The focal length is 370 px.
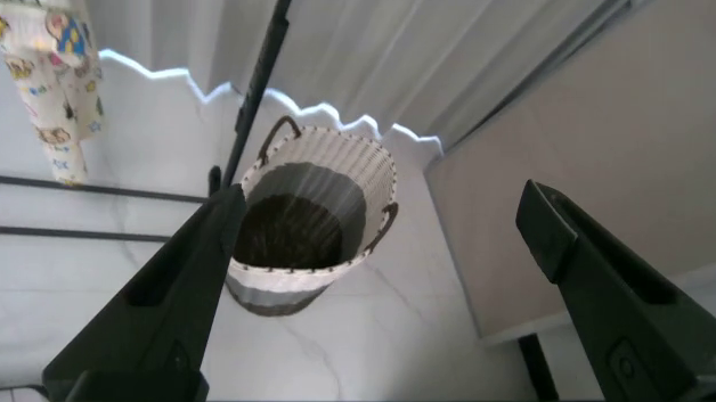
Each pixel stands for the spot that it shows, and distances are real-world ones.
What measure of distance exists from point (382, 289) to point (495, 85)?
3.316ft

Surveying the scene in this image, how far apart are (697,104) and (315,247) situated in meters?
1.126

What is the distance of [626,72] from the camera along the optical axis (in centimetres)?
109.2

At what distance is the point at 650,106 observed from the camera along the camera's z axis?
103.5cm

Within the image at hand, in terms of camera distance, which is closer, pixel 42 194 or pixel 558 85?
pixel 42 194

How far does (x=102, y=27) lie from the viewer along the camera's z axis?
1139 millimetres

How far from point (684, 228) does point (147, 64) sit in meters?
1.691

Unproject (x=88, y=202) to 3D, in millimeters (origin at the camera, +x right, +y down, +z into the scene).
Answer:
(-740, 3, 991)

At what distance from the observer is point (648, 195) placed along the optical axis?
1.014 m

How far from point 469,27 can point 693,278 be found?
100.3 cm

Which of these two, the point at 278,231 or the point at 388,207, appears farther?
the point at 278,231

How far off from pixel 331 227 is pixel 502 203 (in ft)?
2.176

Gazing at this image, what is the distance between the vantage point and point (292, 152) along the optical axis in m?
0.936

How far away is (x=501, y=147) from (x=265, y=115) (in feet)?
3.025

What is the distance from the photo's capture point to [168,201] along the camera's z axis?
1.099 meters

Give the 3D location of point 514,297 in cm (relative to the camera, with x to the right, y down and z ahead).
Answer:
(55.3, 34.2, 129.5)

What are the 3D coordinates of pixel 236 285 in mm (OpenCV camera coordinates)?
(-272, 189, 819)

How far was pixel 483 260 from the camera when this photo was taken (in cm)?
141.5

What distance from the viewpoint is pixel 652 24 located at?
1.054m

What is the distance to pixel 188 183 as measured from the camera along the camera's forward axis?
1156mm

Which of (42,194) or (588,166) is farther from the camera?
(588,166)

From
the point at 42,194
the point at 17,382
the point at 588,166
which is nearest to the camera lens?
the point at 17,382

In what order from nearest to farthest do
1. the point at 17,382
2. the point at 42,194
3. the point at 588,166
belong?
1. the point at 17,382
2. the point at 42,194
3. the point at 588,166
